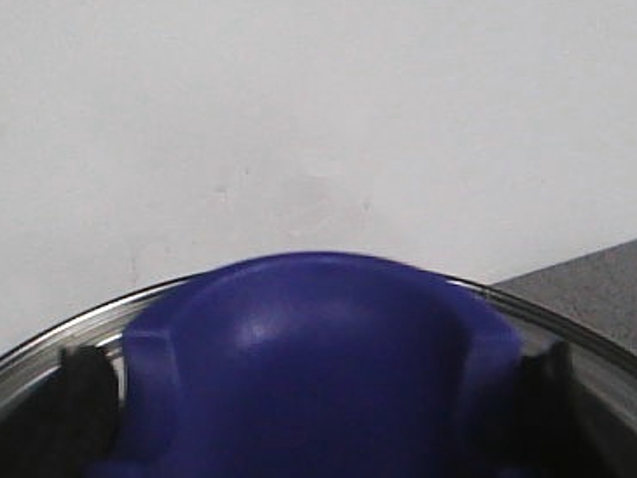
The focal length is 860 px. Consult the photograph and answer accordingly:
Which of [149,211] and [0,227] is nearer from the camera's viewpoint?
[0,227]

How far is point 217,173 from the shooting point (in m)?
0.404

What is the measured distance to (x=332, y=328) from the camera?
0.438 feet

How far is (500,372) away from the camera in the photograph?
119mm

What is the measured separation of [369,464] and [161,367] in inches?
1.24

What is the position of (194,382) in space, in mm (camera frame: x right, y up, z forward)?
(-17, -20, 122)

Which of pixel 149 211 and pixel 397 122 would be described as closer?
pixel 149 211

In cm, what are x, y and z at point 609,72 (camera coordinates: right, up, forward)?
(16.6, 9.5, 48.6)

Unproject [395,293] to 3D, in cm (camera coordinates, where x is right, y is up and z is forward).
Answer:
(1.2, -0.8, 13.3)

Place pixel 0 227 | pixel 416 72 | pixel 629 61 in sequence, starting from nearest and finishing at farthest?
1. pixel 0 227
2. pixel 416 72
3. pixel 629 61

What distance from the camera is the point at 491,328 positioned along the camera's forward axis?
0.404 ft

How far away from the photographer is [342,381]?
13.0 cm

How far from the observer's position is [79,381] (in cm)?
10.0

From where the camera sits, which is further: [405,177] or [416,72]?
[405,177]

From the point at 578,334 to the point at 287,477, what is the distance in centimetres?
9.0

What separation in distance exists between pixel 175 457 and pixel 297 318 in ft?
0.098

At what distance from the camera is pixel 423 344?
129 mm

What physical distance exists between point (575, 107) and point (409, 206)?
115mm

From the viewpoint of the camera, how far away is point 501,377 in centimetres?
11.9

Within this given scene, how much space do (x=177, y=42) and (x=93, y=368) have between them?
0.922 ft

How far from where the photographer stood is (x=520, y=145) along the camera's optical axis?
19.01 inches

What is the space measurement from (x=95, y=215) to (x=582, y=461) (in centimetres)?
32.0

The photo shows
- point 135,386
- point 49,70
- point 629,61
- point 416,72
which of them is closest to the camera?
point 135,386
